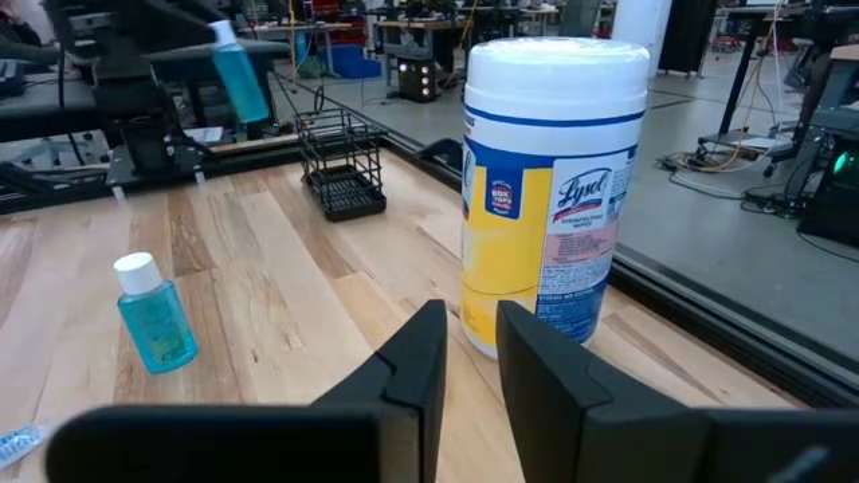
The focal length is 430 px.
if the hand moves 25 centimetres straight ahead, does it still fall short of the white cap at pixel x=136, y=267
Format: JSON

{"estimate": false}

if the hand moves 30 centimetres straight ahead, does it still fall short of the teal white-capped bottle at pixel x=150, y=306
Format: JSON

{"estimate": false}

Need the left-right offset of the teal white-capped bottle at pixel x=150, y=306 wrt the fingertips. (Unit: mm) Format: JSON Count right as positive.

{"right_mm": -202}

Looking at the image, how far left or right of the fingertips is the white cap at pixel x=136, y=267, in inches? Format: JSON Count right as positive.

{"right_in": -8.0}

